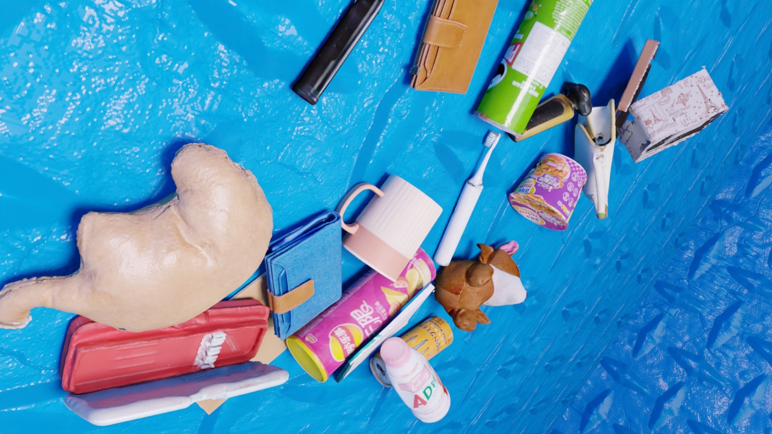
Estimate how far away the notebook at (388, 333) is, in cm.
78.7
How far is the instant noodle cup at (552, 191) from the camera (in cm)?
93.3
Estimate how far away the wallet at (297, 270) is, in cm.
63.1
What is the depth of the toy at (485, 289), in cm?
93.8
